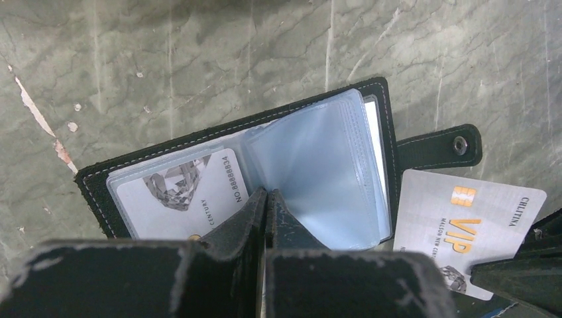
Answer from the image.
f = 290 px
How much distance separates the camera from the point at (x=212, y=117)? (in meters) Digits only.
0.138
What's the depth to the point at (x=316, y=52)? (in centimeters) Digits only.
14.4
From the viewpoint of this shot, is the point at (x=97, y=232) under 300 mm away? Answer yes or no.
yes
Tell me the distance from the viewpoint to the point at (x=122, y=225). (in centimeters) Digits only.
13.6
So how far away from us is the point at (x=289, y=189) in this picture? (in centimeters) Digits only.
14.9
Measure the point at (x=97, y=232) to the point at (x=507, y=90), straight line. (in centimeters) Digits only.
25.7
